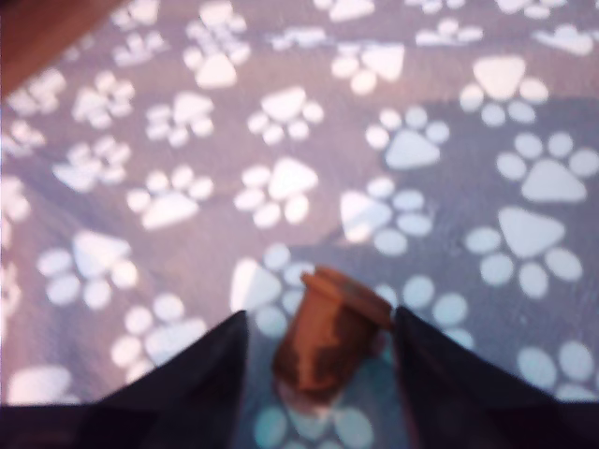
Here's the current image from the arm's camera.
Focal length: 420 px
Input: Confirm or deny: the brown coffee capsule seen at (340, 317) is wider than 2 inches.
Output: No
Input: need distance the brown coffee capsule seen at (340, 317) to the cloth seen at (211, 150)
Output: My estimate is 4 inches.
